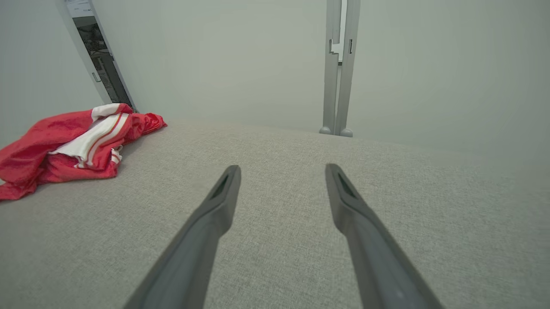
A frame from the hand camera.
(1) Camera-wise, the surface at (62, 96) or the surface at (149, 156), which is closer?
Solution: The surface at (149, 156)
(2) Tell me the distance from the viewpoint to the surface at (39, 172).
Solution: 13.3 inches
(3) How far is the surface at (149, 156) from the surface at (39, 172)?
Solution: 6.9 inches
